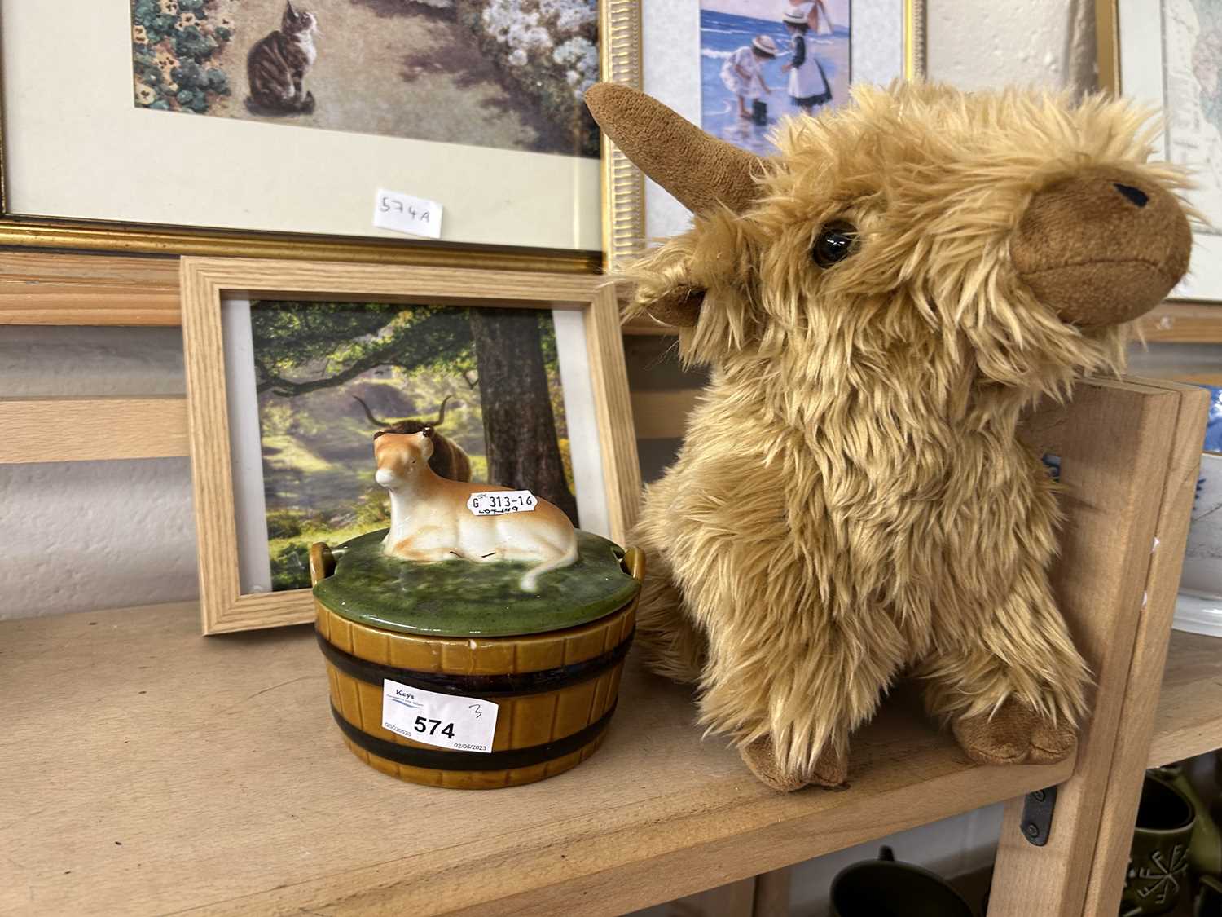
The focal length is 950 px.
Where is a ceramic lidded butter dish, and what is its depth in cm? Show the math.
Pixel: (472, 630)
Edge pixels: (376, 439), (572, 764)
Size in the image = √((572 − 376)² + (764 − 439)²) = 380 px
Physical size ≈ 14.4 cm
Depth = focal length × physical size / size in the image = 950 × 14.4 / 380 = 36.0 cm
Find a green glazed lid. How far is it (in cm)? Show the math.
Pixel: (473, 592)
Edge pixels: (314, 592), (635, 592)
Size in the image = 635 − 314 = 321 px
Physical size ≈ 12.1 cm
Depth = focal length × physical size / size in the image = 950 × 12.1 / 321 = 35.8 cm
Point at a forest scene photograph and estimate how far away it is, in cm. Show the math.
Pixel: (405, 391)
Edge pixels: (261, 438), (559, 376)
Size in the image = √((559 − 261)² + (438 − 376)²) = 304 px
Physical size ≈ 16.2 cm
Depth = focal length × physical size / size in the image = 950 × 16.2 / 304 = 50.6 cm
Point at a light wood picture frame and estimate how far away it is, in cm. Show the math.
Pixel: (379, 291)
Edge pixels: (188, 438), (617, 328)
Size in the image = √((617 − 188)² + (438 − 328)²) = 443 px
Physical size ≈ 22.4 cm
Depth = focal length × physical size / size in the image = 950 × 22.4 / 443 = 48.0 cm
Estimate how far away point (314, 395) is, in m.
0.49
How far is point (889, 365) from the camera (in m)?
0.34
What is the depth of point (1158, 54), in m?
0.71
